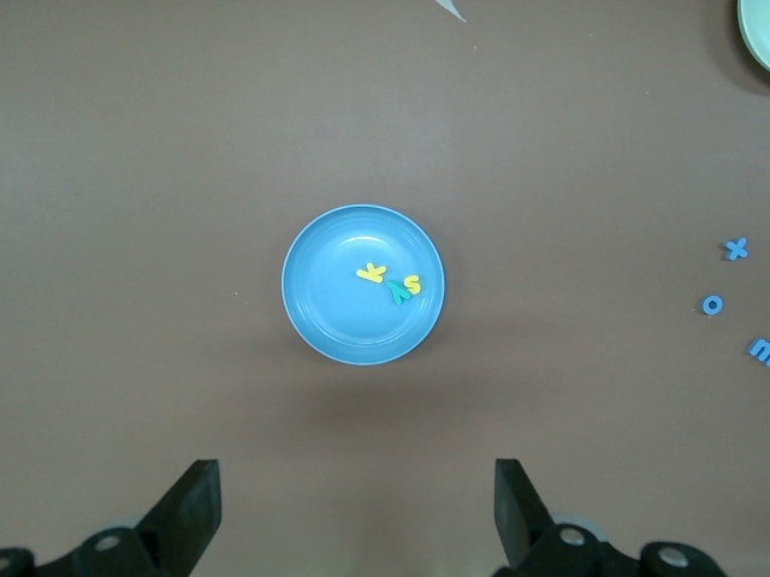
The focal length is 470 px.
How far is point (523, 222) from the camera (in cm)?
57.7
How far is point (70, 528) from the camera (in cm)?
63.8
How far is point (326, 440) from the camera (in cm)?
61.9
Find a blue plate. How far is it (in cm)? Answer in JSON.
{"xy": [356, 319], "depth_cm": 58.7}
